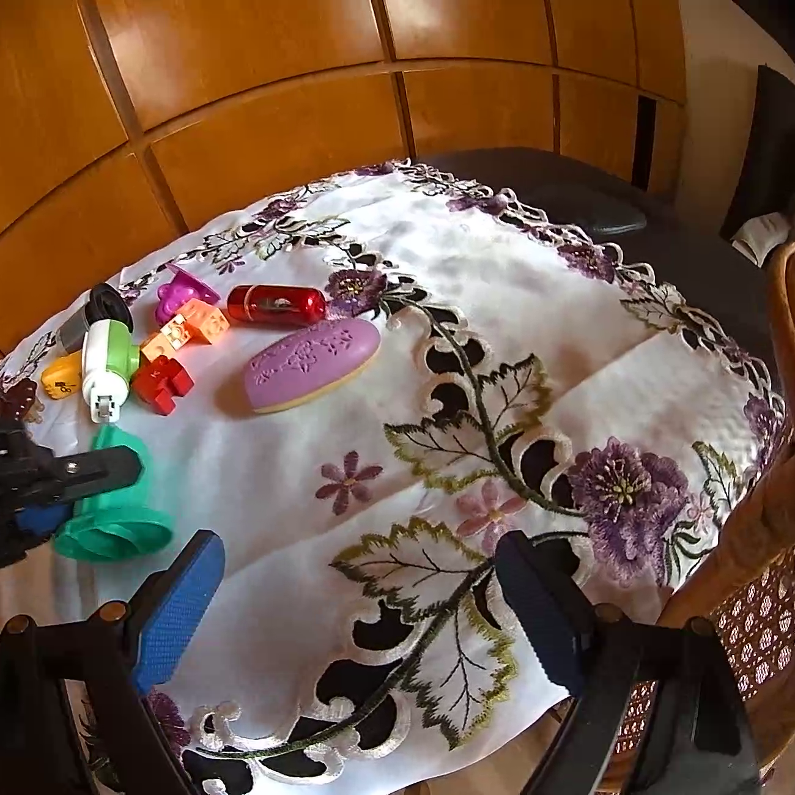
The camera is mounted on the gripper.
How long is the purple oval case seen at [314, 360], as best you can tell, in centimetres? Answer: 7.2
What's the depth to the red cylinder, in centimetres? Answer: 22.6
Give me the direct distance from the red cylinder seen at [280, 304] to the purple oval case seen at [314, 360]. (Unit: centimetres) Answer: 7.4
